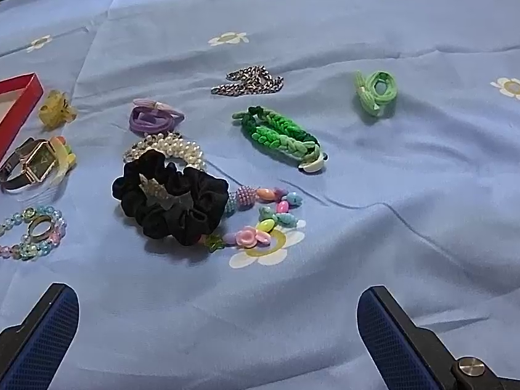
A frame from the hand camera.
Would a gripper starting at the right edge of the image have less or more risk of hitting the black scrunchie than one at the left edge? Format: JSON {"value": "less"}
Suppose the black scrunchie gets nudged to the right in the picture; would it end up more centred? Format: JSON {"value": "yes"}
